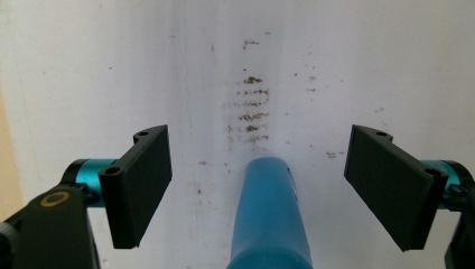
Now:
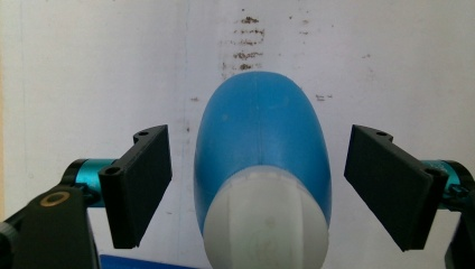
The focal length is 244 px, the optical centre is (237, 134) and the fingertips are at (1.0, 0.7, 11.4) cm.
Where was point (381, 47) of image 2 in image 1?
[395, 99]
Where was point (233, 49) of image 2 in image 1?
[238, 111]
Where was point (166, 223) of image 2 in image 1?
out of view
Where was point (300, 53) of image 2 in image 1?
[308, 111]
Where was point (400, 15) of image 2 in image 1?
[415, 64]
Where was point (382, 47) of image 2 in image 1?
[396, 99]
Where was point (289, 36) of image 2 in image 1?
[295, 94]
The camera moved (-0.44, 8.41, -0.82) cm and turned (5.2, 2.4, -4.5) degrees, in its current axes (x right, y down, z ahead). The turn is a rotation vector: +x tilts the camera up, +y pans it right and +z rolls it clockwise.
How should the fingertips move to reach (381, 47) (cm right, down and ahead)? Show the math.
In image 1: (395, 99)
Lens distortion: small
Corrected for the turn = (395, 99) rotated by (-5.2, -2.4, 4.5) degrees = (381, 134)
Shift in y = 134 - 47 = 87 px
Pixels from centre = 134 - 134 = 0 px
Depth = (focal length * move down - pixels from centre * move ahead) / shift = (244 * 8.41 - 0 * (-0.82)) / 87 = (2052.04 - 0) / 87 = 2052.04 / 87 = 23.6 cm
Right of the camera: about 14.1 cm
Down from the camera: about -8.5 cm
Offset = (right, down, depth) - fingertips = (14.1, -8.5, 23.6) - (1.0, 0.7, 11.4) = (13.1, -9.2, 12.2) cm
Between the fingers? no
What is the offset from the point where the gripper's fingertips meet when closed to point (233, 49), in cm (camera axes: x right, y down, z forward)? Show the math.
In image 1: (238, 111)
Lens distortion: small
Corrected for the turn = (238, 111) rotated by (-5.2, -2.4, 4.5) degrees = (229, 133)
Shift in y = 133 - 49 = 84 px
Pixels from centre = 133 - 134 = -1 px
Depth = (focal length * move down - pixels from centre * move ahead) / shift = (244 * 8.41 - (-1) * (-0.82)) / 84 = (2052.04 - 0.82) / 84 = 2051.22 / 84 = 24.4 cm
Right of the camera = (x - centre x) * depth / focal length = (233 - 237) * 24.4 / 244 = -0.4 cm
Down from the camera = (y - centre y) * depth / focal length = (49 - 134) * 24.4 / 244 = -8.5 cm
Offset = (right, down, depth) - fingertips = (-0.4, -8.5, 24.4) - (1.0, 0.7, 11.4) = (-1.4, -9.2, 13.0) cm
Between the fingers? no
